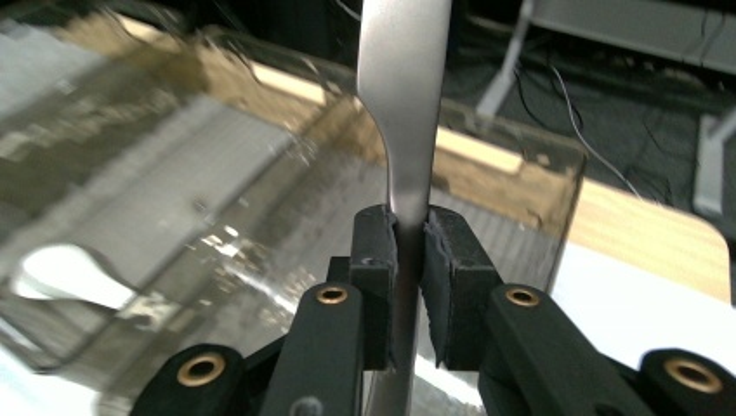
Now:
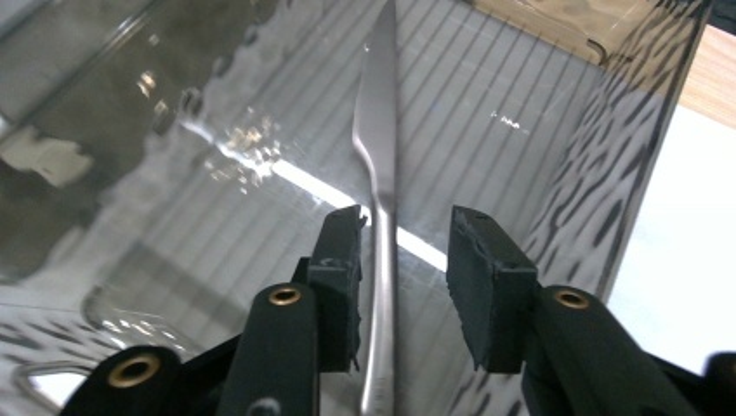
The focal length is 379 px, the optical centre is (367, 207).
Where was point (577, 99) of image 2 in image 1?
[526, 253]
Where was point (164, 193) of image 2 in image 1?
[234, 335]
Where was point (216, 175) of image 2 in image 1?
[268, 322]
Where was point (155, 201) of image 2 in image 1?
[228, 342]
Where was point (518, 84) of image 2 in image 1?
[482, 244]
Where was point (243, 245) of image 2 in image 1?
hidden
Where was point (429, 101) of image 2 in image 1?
hidden
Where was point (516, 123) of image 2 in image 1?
hidden
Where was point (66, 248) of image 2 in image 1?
hidden
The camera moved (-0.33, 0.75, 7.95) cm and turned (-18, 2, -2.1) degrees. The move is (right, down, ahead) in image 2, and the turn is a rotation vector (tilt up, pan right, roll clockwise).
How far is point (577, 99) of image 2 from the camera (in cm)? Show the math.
Match in image 1: (526, 253)
Lens distortion: small
Without the rotation = (526, 253) rotated by (18, -2, 2.1) degrees = (512, 139)
Parallax in x = 512 - 577 = -65 px
Pixels from centre = 512 - 367 = 145 px
Depth = (focal length · move right - pixels from centre · move ahead) / parallax = (379 · (-0.33) - 145 · 7.95) / (-65) = (-125.07 - 1152.75) / (-65) = -1277.82 / (-65) = 19.7 cm
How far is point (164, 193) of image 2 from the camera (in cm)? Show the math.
Match in image 1: (234, 335)
Lens distortion: small
Without the rotation = (234, 335) rotated by (18, -2, 2.1) degrees = (224, 207)
Parallax in x = 224 - 164 = 60 px
Pixels from centre = 224 - 367 = -143 px
Depth = (focal length · move right - pixels from centre · move ahead) / parallax = (379 · (-0.33) - (-143) · 7.95) / 60 = (-125.07 - (-1136.85)) / 60 = 1011.78 / 60 = 16.9 cm
